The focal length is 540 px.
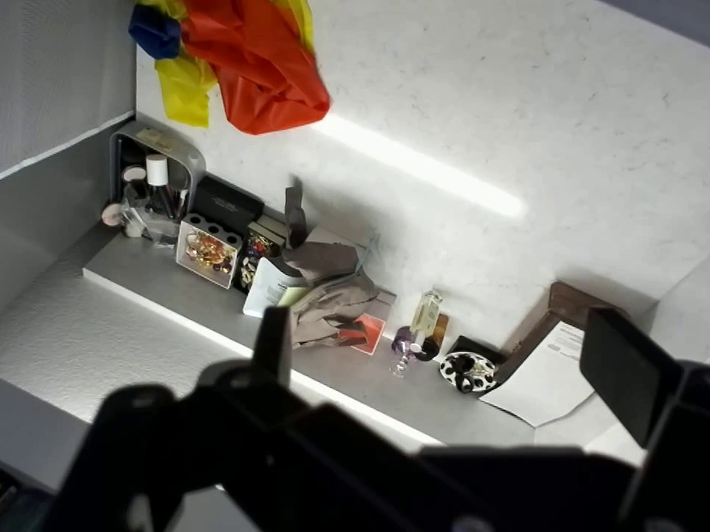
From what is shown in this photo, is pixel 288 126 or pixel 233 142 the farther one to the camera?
pixel 233 142

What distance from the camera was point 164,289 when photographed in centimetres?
93.9

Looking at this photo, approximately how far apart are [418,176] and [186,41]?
1.166 ft

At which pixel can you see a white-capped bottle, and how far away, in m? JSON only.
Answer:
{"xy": [157, 171], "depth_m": 0.862}

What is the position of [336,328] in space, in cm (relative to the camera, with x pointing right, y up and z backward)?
(-2.9, -9.8, -84.5)

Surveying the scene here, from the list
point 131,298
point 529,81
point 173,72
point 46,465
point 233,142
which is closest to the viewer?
point 46,465

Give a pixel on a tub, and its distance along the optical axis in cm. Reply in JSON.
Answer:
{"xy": [181, 147], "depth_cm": 85.9}

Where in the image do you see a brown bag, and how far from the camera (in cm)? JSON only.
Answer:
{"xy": [333, 303], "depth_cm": 78.3}

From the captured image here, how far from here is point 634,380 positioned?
0.14 meters

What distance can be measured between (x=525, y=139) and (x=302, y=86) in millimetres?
292

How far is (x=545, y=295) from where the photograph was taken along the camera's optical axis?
831 mm

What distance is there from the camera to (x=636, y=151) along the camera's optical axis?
655 millimetres

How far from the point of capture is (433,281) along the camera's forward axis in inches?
34.91

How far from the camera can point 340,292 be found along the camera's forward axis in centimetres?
77.3

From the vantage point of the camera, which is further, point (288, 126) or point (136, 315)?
point (136, 315)

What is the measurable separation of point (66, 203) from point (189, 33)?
34.6cm

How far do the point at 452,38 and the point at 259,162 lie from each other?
350mm

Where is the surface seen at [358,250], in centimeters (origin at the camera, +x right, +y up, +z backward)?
(0.5, 2.6, -87.6)

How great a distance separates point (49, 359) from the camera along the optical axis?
0.81 meters

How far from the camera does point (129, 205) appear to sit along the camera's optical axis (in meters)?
0.94
